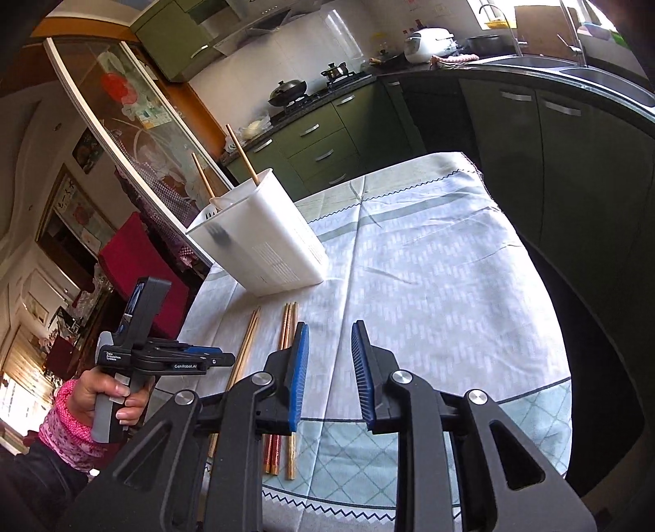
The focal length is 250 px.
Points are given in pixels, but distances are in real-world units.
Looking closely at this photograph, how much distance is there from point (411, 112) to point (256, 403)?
1.661 meters

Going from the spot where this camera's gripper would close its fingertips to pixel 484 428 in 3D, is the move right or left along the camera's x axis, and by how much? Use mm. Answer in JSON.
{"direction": "right", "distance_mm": 44}

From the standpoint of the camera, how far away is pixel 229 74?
1.562 m

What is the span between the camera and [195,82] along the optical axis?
5.009ft

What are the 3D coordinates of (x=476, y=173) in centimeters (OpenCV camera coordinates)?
(24.7, -15.8, 33.8)

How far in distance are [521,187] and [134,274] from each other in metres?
1.681

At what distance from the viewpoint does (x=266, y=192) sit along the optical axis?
259mm

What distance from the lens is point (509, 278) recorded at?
0.678 feet

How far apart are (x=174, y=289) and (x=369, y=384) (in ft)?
4.673

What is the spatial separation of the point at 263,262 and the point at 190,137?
61.24 inches

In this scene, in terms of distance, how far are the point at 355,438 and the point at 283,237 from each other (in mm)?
226

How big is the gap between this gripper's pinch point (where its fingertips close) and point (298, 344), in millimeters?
29

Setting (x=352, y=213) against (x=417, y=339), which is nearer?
(x=417, y=339)

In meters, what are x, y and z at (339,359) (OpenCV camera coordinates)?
(0.015, 0.093, 0.254)

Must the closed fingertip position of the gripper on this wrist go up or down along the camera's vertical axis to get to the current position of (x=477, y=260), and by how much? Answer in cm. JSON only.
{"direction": "up", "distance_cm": 4.7}

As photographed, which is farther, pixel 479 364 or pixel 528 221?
pixel 528 221

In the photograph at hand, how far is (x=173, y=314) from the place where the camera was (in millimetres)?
1124

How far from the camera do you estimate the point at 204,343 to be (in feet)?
1.295

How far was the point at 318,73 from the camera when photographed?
1.679m

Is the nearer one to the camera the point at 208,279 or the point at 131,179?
the point at 208,279

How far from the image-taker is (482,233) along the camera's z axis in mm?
258

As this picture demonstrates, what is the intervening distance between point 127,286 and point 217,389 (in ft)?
2.925

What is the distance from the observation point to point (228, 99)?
1714 millimetres

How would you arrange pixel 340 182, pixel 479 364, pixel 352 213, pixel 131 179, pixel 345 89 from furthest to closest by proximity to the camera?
pixel 340 182
pixel 345 89
pixel 131 179
pixel 352 213
pixel 479 364

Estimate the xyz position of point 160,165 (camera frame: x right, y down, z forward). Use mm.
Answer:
(-802, -510, 954)

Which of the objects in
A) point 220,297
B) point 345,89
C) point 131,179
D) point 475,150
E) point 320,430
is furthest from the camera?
point 345,89

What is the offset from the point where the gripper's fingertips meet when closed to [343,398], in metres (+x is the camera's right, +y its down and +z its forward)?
(0.016, 0.087, 0.092)
